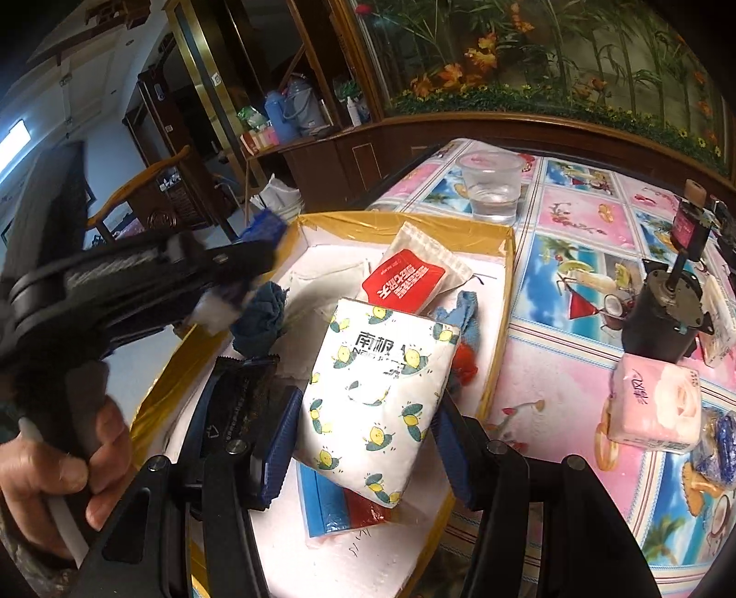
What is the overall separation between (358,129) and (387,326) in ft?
4.63

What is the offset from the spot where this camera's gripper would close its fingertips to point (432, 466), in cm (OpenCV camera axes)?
(3.8, 4.8, 1.2)

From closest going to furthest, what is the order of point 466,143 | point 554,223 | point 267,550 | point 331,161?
1. point 267,550
2. point 554,223
3. point 466,143
4. point 331,161

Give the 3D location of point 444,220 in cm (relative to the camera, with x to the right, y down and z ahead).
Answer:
(7.1, -8.6, 23.2)

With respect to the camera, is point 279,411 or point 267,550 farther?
point 267,550

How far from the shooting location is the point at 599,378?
14.0 cm

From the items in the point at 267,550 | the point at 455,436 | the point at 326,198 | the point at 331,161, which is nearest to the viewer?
the point at 455,436

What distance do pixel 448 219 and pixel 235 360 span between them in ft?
0.70

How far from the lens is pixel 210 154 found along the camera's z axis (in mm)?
2826

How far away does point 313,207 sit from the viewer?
1.67 metres

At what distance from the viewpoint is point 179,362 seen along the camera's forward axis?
0.21 meters

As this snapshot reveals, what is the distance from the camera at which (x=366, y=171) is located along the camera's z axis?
1.34 meters

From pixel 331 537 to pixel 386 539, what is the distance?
0.03m

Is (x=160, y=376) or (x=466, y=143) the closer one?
(x=160, y=376)

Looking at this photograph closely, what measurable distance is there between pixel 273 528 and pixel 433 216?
271 millimetres

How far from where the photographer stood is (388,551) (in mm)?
113

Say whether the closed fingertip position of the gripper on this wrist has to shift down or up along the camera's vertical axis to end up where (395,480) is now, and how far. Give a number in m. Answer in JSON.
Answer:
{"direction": "down", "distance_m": 0.022}

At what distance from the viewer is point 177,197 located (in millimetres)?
2851

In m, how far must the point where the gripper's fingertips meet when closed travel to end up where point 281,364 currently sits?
0.09

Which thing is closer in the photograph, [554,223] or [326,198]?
[554,223]

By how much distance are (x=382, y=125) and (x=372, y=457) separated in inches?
57.07

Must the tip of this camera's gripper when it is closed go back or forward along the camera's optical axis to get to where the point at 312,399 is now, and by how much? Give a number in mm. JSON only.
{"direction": "back", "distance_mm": 23}

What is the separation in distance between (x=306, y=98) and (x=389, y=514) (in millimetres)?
1686

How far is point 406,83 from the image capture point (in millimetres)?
986

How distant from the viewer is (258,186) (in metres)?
1.84

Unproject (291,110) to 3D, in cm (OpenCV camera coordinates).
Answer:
(-39.4, -114.1, 121.4)

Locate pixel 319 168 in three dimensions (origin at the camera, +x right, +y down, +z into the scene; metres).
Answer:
(-0.243, -0.820, 1.383)
